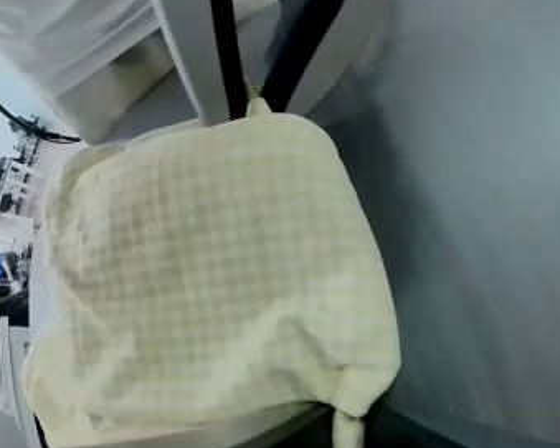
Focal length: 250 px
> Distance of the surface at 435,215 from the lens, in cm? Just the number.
9.7
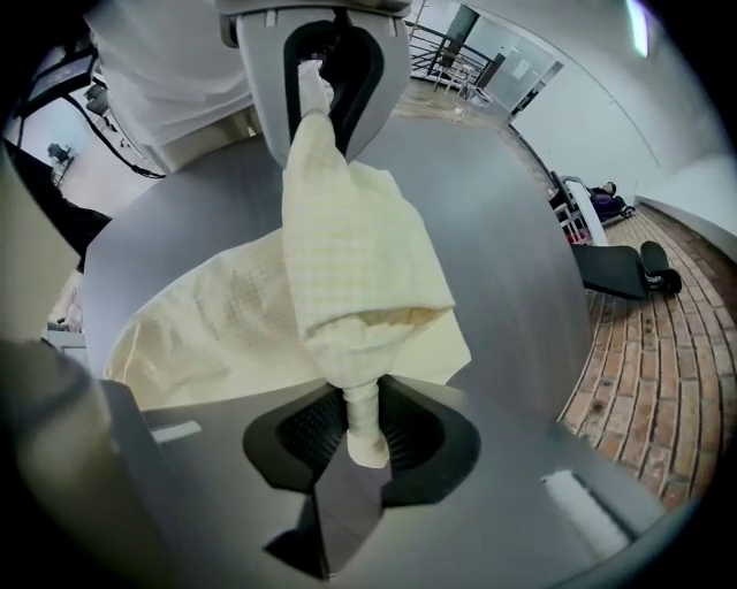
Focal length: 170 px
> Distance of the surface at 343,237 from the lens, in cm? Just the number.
9.8
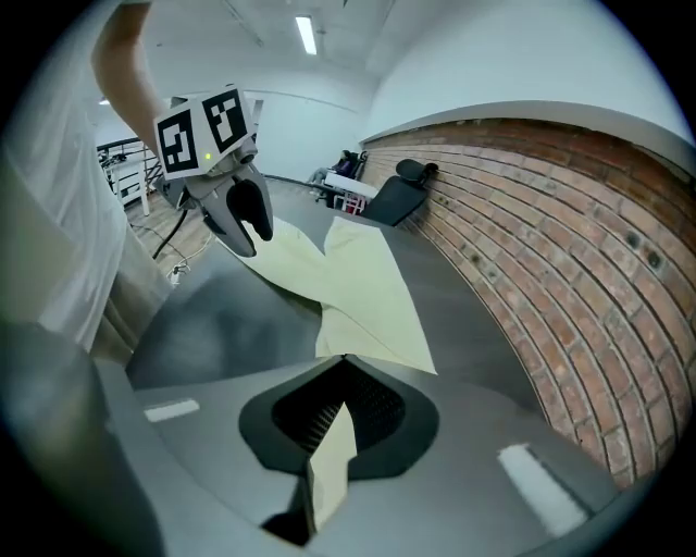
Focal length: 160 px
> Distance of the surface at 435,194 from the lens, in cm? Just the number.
82.3
